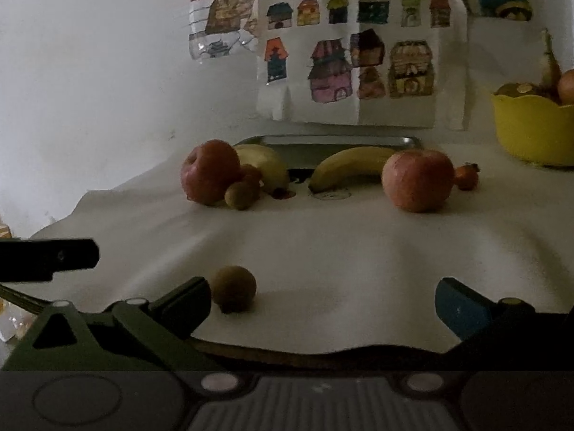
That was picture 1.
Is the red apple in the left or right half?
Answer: right
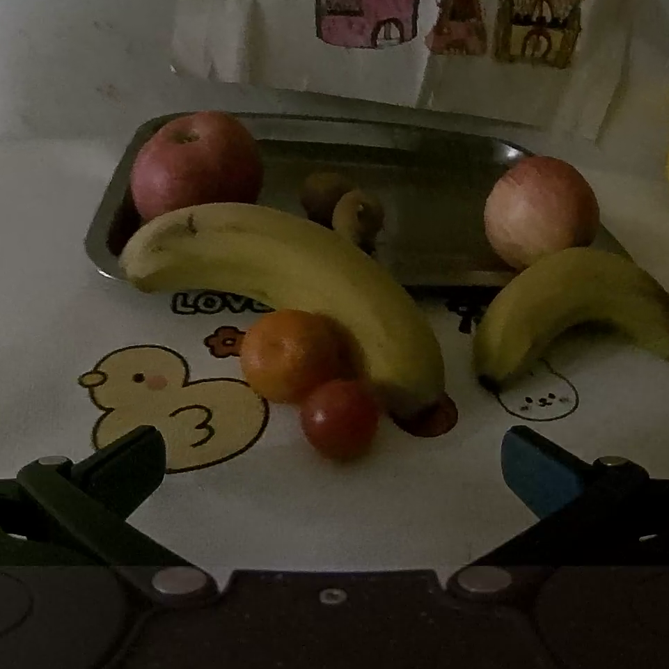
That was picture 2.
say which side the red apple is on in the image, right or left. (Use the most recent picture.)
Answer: left
